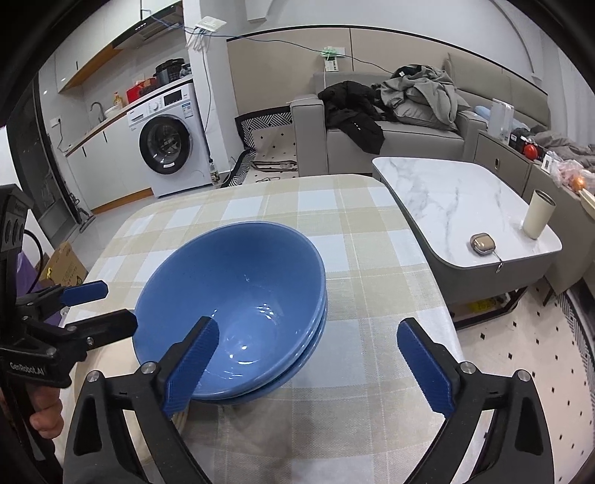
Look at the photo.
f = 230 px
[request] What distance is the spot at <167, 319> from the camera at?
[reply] Approx. 19.0 cm
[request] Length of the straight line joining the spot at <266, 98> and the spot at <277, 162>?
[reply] Approx. 69.4 cm
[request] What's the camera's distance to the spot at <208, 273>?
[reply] Approx. 24.0 cm
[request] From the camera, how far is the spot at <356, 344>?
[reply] Approx. 24.4 cm
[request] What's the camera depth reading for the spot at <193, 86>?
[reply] Approx. 116.5 cm
